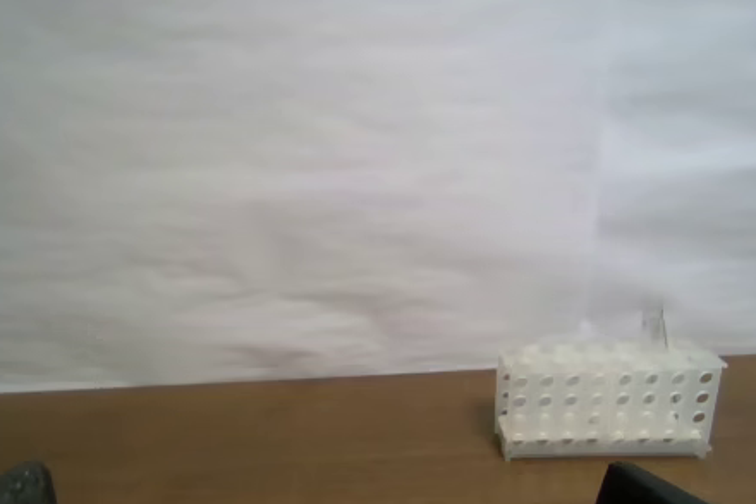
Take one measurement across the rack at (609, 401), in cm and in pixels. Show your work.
Actual span ≈ 18.5 cm
Opposite edges: (495, 402), (715, 398)
Span in the image = sqrt((715 - 495)^2 + (402 - 398)^2) = 220 px
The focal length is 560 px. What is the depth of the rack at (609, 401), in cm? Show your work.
Depth = focal length * actual span / span in the image = 560 * 18.5 / 220 = 47.1 cm
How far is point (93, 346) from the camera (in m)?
0.694
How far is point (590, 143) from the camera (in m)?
0.601
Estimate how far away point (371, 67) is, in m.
0.585
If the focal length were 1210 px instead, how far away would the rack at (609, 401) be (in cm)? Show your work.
Depth = focal length * actual span / span in the image = 1210 * 18.5 / 220 = 101.8 cm
